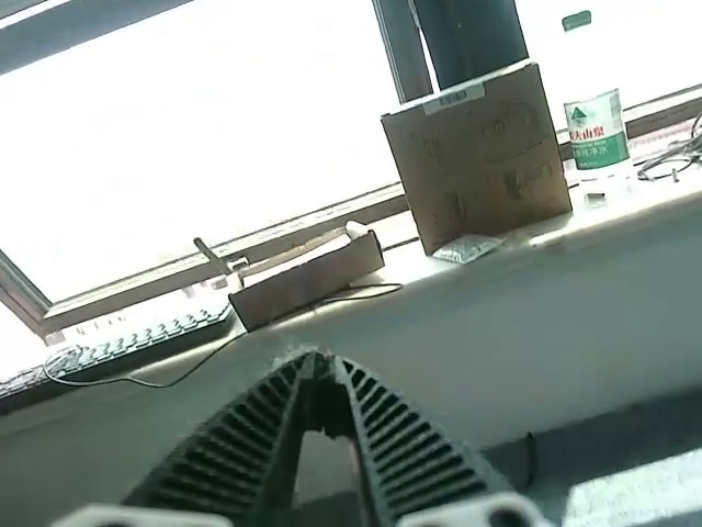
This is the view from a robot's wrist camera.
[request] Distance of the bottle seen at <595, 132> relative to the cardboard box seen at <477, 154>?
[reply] approx 17.0 centimeters
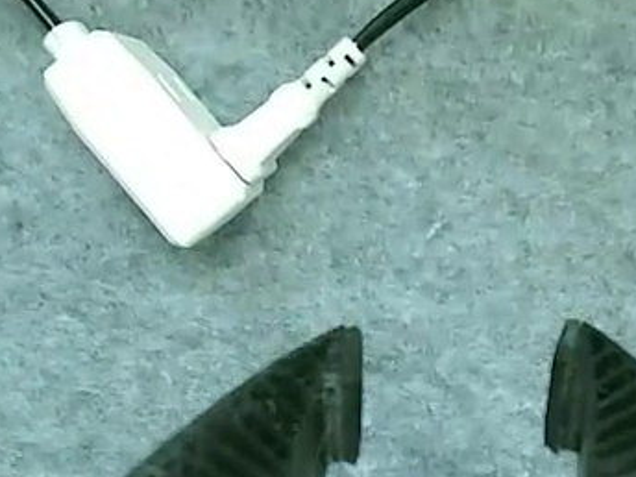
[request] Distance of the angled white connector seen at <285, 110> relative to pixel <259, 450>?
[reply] approx 9.9 centimeters
